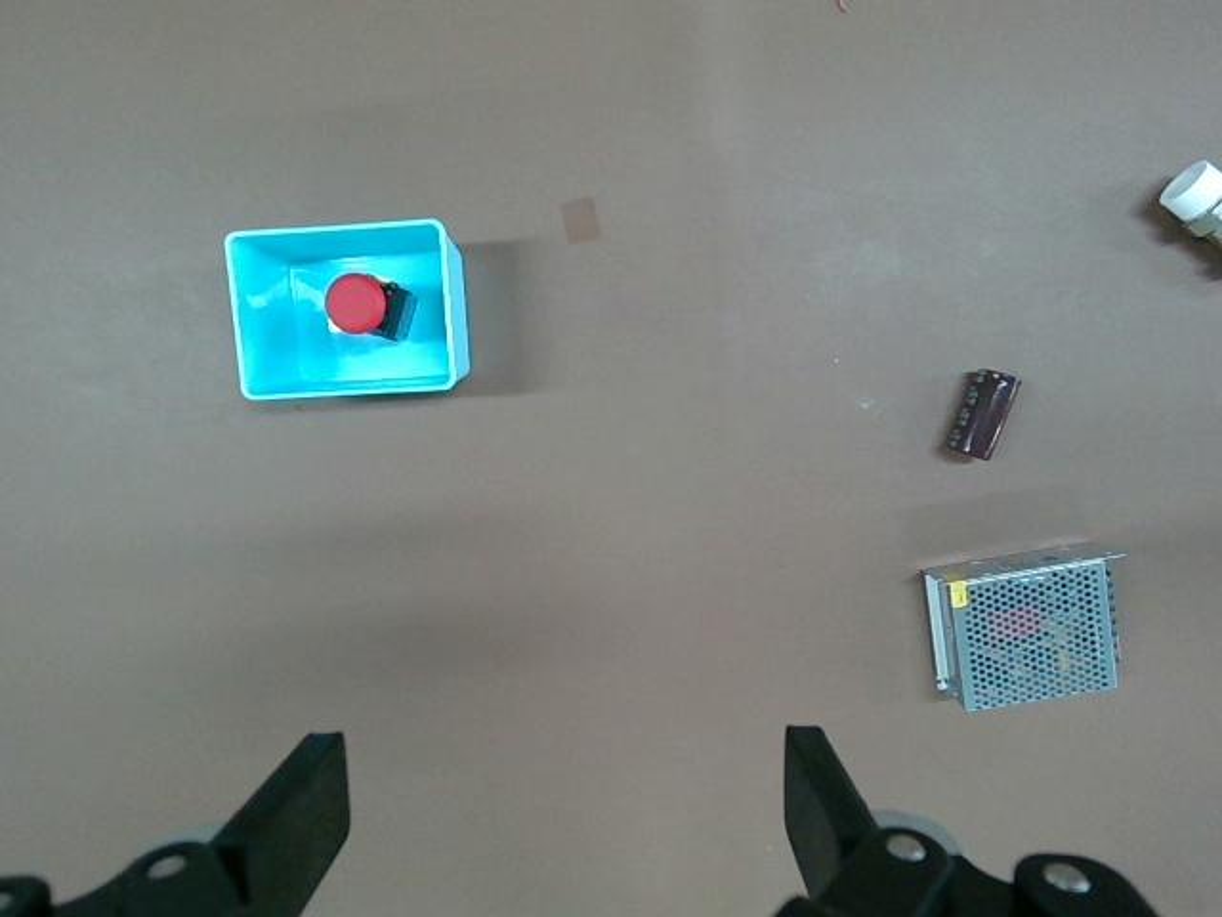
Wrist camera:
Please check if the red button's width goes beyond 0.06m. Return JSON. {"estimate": false}
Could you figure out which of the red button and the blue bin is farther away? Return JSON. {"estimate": "blue bin"}
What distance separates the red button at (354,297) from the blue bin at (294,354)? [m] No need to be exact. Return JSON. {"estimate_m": 0.11}
